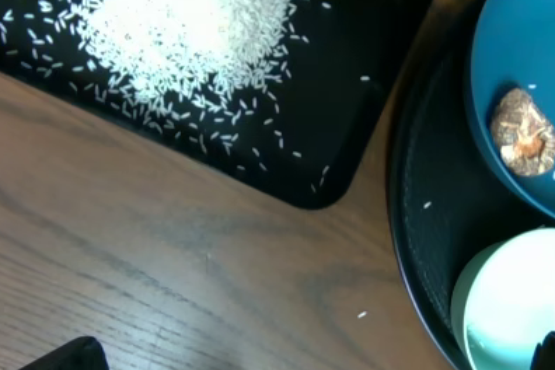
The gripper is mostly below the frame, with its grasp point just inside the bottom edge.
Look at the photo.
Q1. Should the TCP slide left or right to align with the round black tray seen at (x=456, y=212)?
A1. I'd say right.

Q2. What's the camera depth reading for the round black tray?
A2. The depth is 32.9 cm.

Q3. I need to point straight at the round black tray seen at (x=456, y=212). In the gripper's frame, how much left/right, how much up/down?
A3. Move 9.7 cm right and 8.2 cm down.

